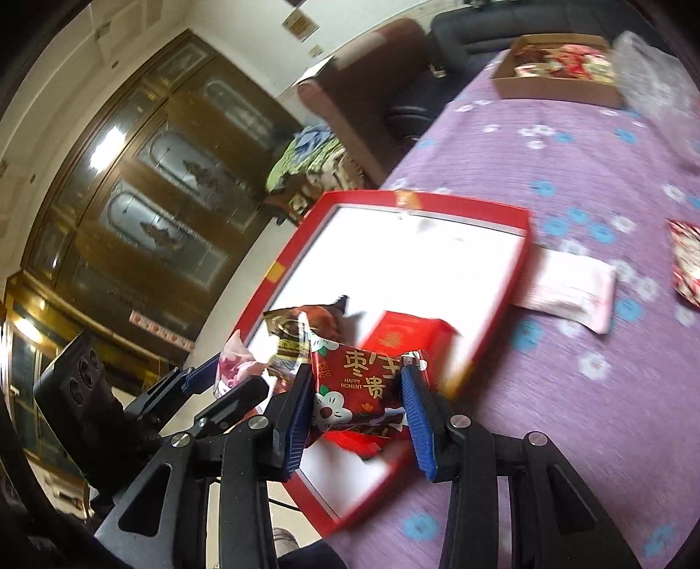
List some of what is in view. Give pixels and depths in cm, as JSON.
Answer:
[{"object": "red snack packet", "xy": [356, 389], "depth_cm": 10.6}]

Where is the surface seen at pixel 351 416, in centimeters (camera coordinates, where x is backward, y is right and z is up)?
(-10.0, -0.2, -4.6)

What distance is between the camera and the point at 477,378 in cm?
15.8

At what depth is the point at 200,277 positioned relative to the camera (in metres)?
2.666

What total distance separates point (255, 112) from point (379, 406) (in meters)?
3.400

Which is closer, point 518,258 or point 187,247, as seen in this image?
point 518,258

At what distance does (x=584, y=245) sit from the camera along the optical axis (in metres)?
0.144

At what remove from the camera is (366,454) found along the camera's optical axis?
0.433ft

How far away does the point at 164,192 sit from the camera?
2110 mm

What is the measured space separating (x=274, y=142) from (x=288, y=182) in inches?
65.58

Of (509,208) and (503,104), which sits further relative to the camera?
(503,104)

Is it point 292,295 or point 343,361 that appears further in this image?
point 292,295

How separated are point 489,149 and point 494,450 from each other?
30.3 centimetres

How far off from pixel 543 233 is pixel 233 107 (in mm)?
3328

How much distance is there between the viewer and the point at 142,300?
90.07 inches

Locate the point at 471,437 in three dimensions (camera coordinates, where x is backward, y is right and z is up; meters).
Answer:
(-0.065, 0.033, -0.039)

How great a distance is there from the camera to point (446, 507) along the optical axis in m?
0.123

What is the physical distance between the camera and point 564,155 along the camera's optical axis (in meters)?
0.179
